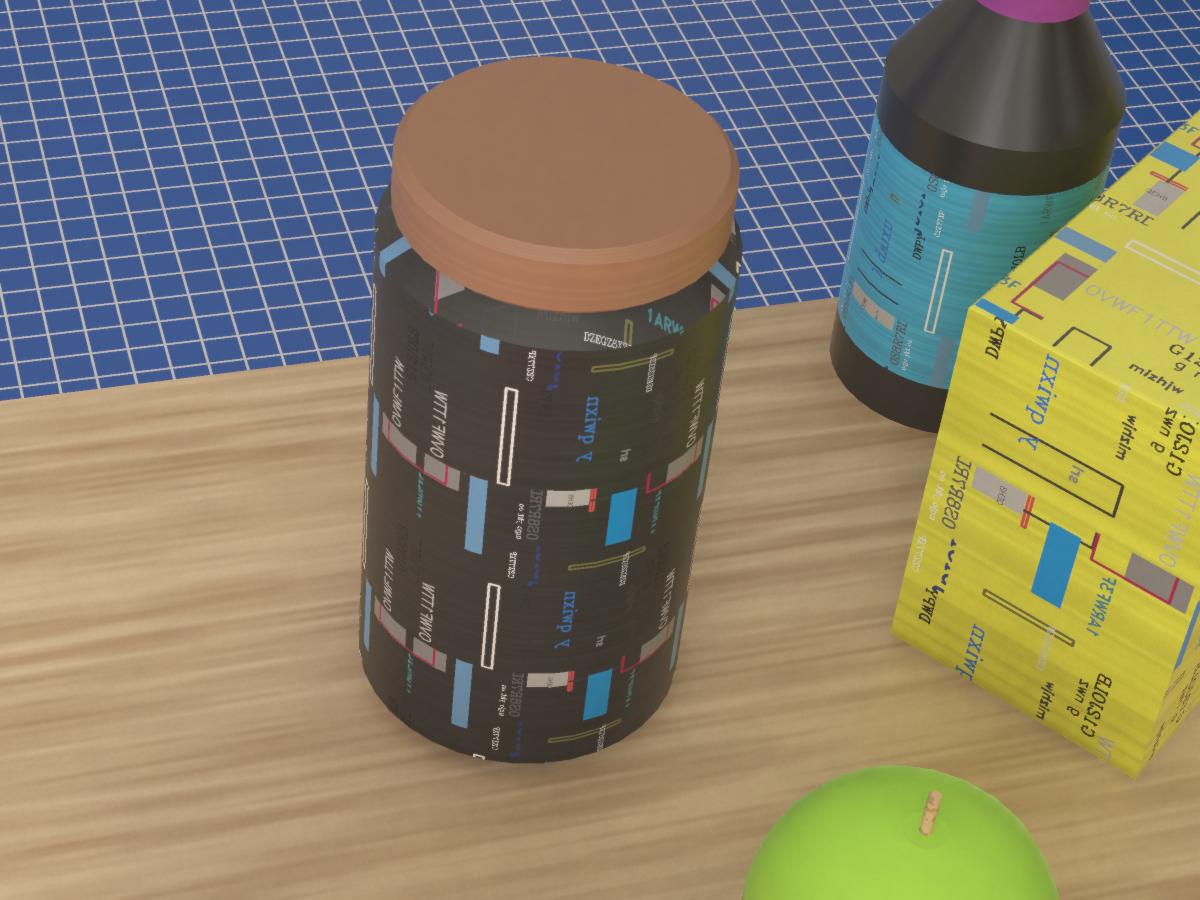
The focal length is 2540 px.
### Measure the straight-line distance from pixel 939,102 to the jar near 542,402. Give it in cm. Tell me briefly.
Measured point to point, pixel 939,102 and the jar near 542,402 are 16.4 centimetres apart.

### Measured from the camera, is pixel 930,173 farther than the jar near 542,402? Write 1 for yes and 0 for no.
1

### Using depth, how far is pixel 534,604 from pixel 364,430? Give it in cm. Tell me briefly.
In the real scene, pixel 534,604 and pixel 364,430 are separated by 13.0 centimetres, point to point.

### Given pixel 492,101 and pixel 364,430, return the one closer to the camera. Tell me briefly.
Between pixel 492,101 and pixel 364,430, the one more in the foreground is pixel 492,101.

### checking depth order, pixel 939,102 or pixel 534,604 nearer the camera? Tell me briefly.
Looking at pixel 939,102 and pixel 534,604, what sits nearer the lens is pixel 534,604.

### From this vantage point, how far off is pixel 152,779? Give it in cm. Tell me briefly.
The camera is separated from pixel 152,779 by 54.3 centimetres.

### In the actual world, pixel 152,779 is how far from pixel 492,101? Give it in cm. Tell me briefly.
Pixel 152,779 and pixel 492,101 are 16.5 centimetres apart.

